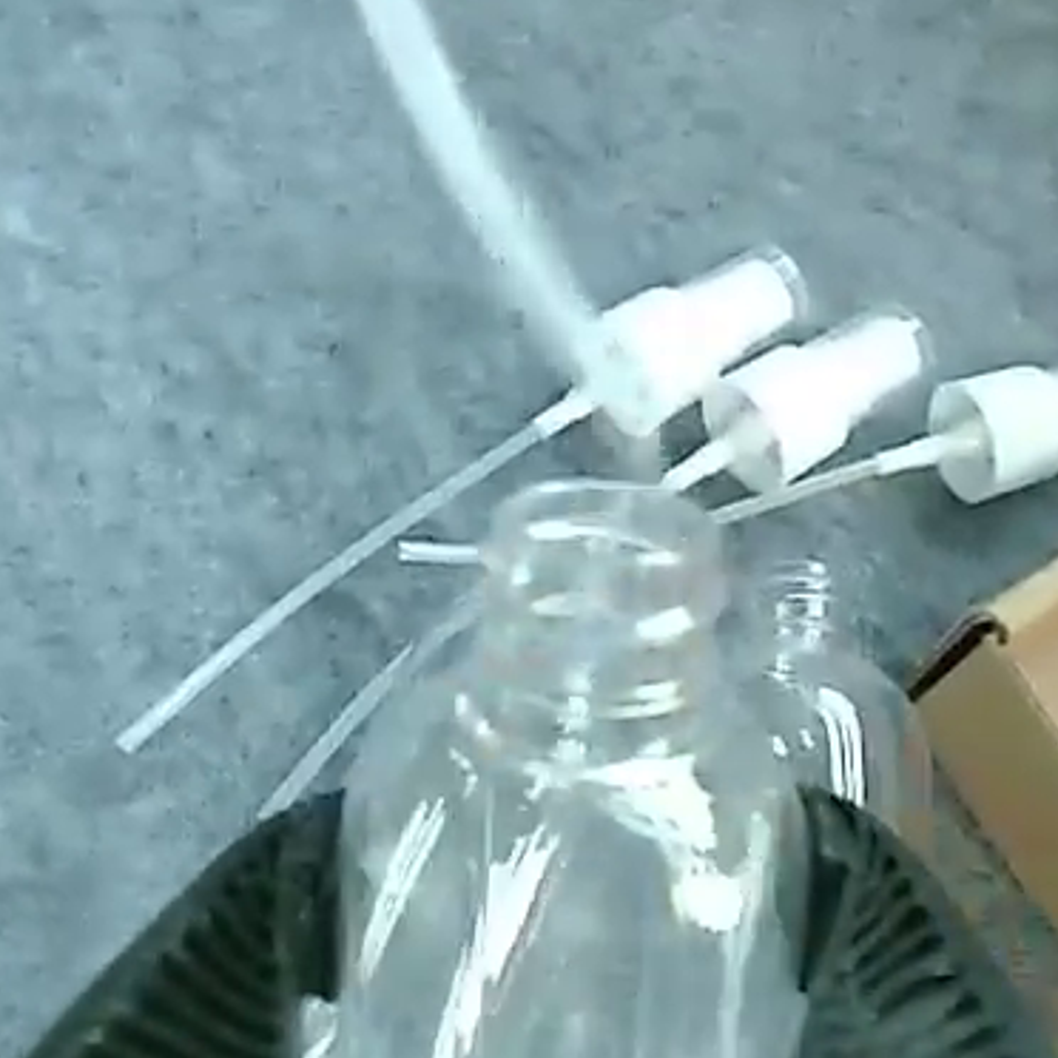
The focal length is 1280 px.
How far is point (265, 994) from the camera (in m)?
0.10
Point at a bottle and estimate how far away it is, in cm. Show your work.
Pixel: (843, 723)
Edge pixels: (758, 591), (917, 847)
Apparent size = sqrt((917 - 758)^2 + (847 - 591)^2) = 301 px
Physical size: about 5.2 cm
Depth = focal length * physical size / apparent size = 1280 * 5.2 / 301 = 22.1 cm
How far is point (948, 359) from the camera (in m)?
0.26
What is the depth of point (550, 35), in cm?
27.6
